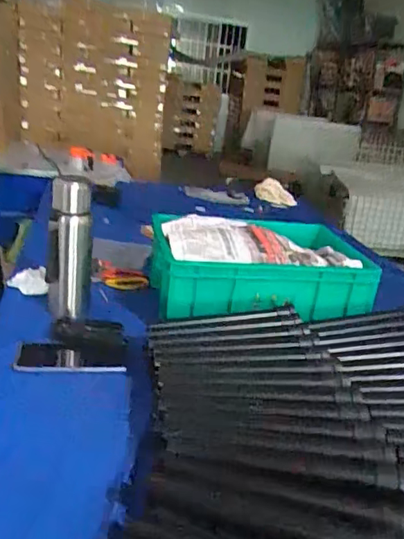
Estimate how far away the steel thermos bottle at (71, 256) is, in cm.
90.4
